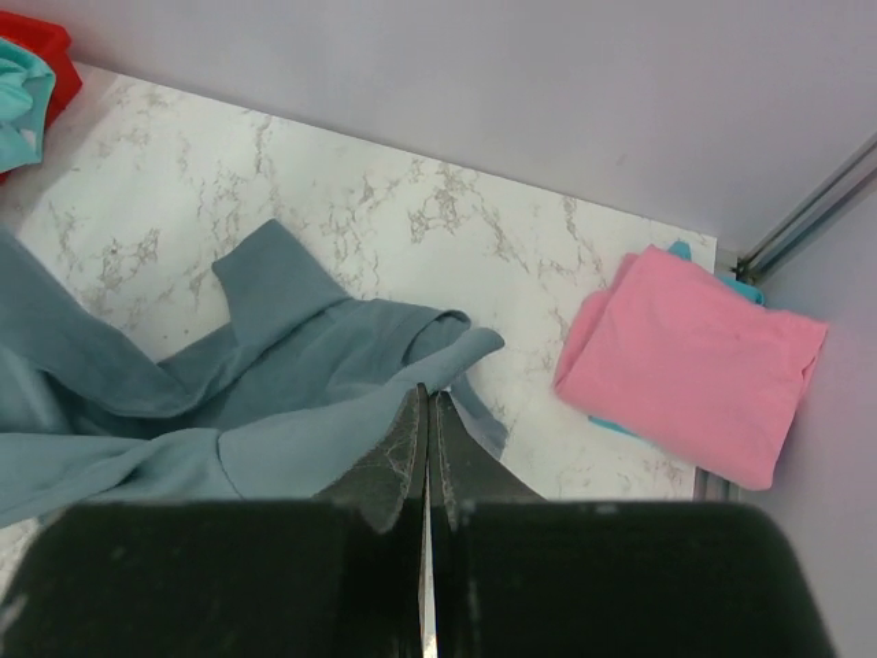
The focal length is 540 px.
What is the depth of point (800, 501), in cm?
48.8
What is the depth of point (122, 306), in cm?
60.0
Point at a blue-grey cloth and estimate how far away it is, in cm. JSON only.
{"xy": [333, 363], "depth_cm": 54.9}
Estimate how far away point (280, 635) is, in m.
0.029
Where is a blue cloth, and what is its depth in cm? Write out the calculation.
Location: (25, 76)
Edge pixels: (28, 51), (28, 163)
Size in the image = 163 − 51 = 112 px
Actual size ≈ 12.8 cm
Distance from the camera = focal length × actual size ÷ size in the image = 540 × 12.8 ÷ 112 = 61.7 cm
